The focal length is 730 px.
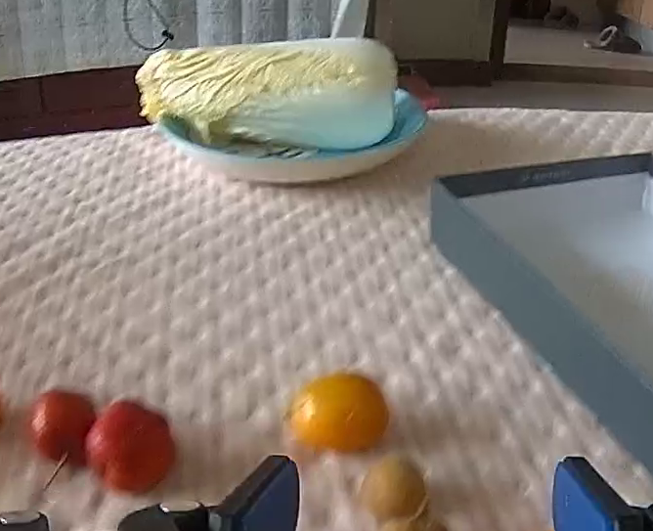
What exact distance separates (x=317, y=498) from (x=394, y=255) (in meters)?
0.187

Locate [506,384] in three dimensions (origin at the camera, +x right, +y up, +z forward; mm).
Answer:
(81, -54, 322)

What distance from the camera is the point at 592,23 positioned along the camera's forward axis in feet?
11.063

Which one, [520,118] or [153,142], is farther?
[520,118]

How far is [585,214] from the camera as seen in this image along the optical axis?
0.456 meters

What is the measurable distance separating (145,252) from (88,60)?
1.485 meters

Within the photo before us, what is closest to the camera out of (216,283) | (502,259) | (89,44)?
(502,259)

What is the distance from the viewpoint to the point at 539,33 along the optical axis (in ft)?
9.995

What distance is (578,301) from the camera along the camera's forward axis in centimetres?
37.5

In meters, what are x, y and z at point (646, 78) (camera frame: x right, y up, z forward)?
(1.222, 0.744, 2.583)

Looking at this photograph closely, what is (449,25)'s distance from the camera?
221.0 centimetres

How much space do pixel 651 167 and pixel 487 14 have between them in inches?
75.64

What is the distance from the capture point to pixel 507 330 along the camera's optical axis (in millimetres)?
357

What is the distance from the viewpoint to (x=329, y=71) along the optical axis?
1.658 ft

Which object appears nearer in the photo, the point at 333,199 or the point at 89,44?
the point at 333,199

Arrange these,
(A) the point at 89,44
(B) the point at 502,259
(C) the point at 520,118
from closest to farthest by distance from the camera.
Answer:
(B) the point at 502,259 → (C) the point at 520,118 → (A) the point at 89,44

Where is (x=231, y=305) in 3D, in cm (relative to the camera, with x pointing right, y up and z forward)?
(-5.0, -2.0, 37.7)

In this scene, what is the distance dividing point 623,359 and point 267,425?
0.148m

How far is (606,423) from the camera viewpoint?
289 millimetres

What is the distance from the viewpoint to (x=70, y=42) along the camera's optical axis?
1696 mm

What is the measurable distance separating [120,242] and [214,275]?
0.075 m

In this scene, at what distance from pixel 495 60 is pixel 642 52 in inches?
44.09
